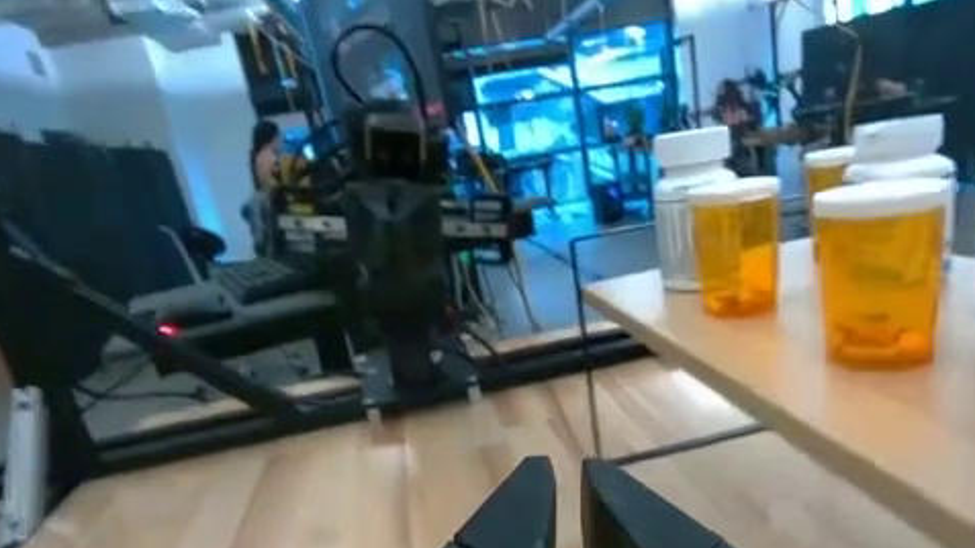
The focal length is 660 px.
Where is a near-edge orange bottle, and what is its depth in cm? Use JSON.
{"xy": [734, 207], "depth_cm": 32.3}
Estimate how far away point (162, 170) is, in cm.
394.2
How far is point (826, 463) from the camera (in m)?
0.214
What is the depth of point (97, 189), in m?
3.586
